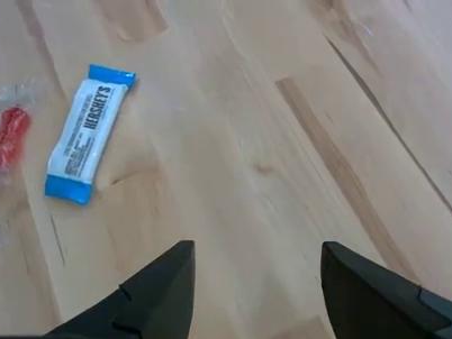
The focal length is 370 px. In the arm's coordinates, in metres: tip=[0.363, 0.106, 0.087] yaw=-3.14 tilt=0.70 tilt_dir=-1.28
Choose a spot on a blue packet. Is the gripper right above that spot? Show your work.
Blue packet: pixel (88, 133)
Where the gripper would land: (291, 285)
Gap right in the image: about -0.123 m
Gap up in the image: about 0.094 m
Image right, in the arm's axes = (cos(yaw), sin(yaw)) = (cos(-3.14), sin(-3.14)) = (-1.000, -0.002)
Image up, in the arm's axes = (-sin(yaw), cos(yaw)) = (0.002, -1.000)
Move = gap right * image right + gap up * image up = -0.123 * (-1.000, -0.002) + 0.094 * (0.002, -1.000) = (0.123, -0.094) m
New position = tip + move = (0.363, 0.106) + (0.123, -0.094) = (0.486, 0.012) m
Distance to move = sqrt(0.123^2 + (-0.094)^2) = 0.155 m
Lined up (within 0.02 m)? 0.155 >= 0.02, so no
